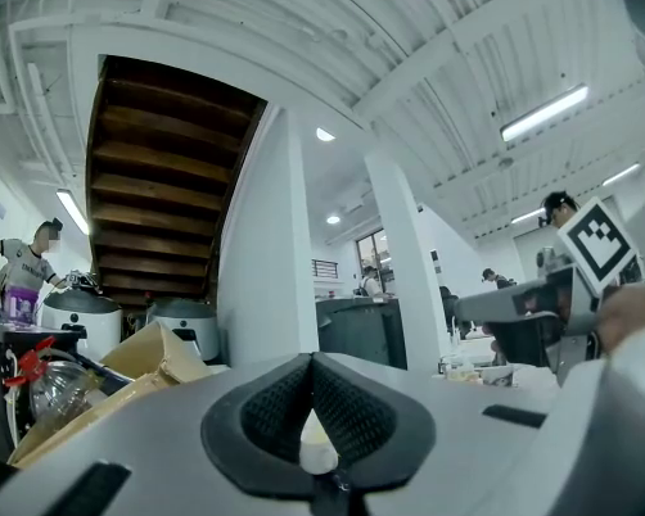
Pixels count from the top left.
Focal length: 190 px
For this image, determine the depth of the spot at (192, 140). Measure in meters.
1.156 m.
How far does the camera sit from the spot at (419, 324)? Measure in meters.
1.168 m.
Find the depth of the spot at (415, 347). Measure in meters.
1.158 m.
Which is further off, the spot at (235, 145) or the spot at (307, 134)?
The spot at (307, 134).
